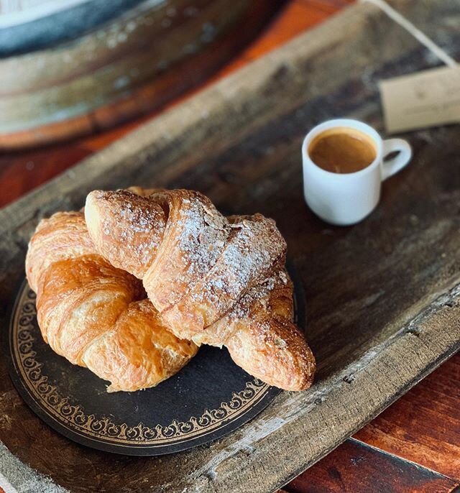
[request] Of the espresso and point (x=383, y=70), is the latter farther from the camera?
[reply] yes
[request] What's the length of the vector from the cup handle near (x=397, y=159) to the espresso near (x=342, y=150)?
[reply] 4.7 cm
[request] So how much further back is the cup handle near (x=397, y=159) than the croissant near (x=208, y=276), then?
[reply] 11.8 cm
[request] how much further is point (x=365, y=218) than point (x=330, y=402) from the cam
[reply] 10.1 cm
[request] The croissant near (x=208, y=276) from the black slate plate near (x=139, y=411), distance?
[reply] 10.3 cm
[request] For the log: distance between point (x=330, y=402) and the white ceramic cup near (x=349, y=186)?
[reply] 14.9 cm
